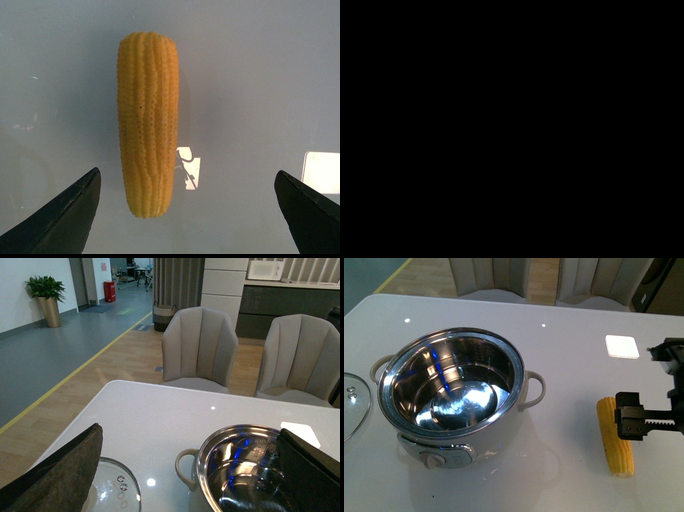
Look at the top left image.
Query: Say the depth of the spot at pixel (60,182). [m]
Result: about 0.211m
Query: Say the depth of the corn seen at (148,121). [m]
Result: about 0.156m
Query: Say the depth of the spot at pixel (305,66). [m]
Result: about 0.216m
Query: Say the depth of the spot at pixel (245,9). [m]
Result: about 0.208m
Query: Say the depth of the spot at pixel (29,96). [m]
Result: about 0.202m
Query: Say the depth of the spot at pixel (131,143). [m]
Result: about 0.160m
